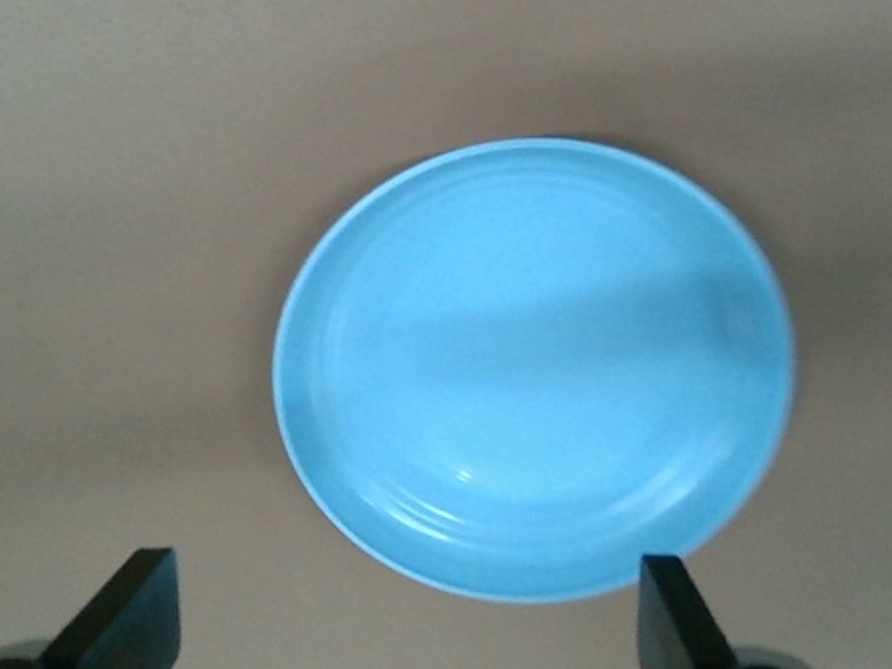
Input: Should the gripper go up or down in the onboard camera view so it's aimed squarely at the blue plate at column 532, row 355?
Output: To face the blue plate head-on, the arm should shift in its camera frame up.
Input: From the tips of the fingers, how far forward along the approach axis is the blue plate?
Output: The blue plate lies ahead of the gripper tips, along the gripper axis, by 6.1 in.
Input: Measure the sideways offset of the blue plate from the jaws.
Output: Measured sideways from the fingers, the position of the blue plate is 1.5 in to the right.
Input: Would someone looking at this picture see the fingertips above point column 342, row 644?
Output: Yes.
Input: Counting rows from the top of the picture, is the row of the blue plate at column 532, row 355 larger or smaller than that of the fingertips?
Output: The row number is smaller for the blue plate at column 532, row 355.
